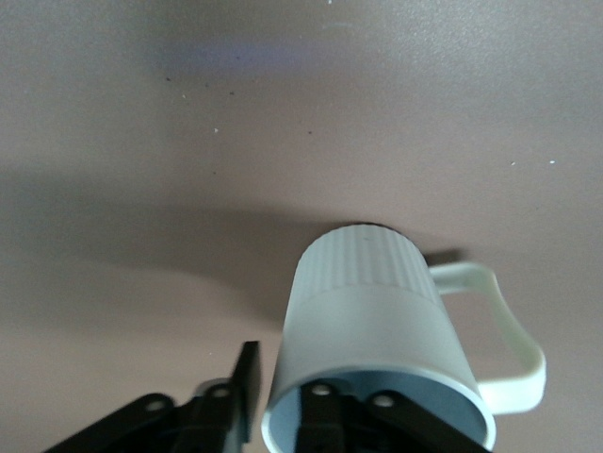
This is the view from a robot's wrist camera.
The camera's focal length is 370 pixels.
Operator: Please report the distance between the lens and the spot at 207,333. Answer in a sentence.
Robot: The z-distance from the camera to the spot at 207,333 is 248 millimeters.
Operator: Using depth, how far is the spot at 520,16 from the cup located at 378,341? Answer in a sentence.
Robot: A string stretched from the spot at 520,16 to the cup located at 378,341 would measure 140 millimeters.
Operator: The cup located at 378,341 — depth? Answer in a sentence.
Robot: The photo places the cup located at 378,341 at a depth of 122 millimeters.
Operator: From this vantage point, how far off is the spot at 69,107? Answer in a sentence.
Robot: In camera coordinates, the spot at 69,107 has a depth of 176 millimeters.
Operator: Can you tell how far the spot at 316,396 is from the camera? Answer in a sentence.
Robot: From where the picture was taken, the spot at 316,396 is about 114 millimeters away.
